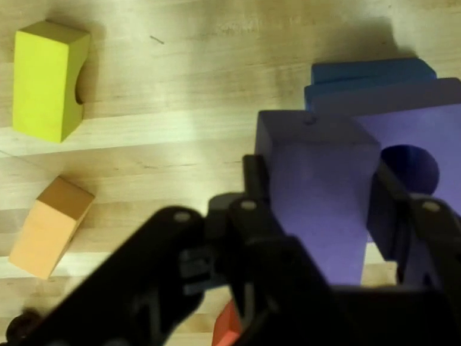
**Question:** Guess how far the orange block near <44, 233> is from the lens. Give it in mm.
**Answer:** About 356 mm

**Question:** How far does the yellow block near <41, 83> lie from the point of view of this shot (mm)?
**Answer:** About 297 mm

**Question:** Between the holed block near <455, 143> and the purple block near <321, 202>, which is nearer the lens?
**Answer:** The purple block

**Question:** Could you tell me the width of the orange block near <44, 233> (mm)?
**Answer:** About 40 mm

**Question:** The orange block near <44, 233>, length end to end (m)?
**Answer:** About 0.085 m

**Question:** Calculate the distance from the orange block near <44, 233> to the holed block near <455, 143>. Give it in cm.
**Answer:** About 30.9 cm

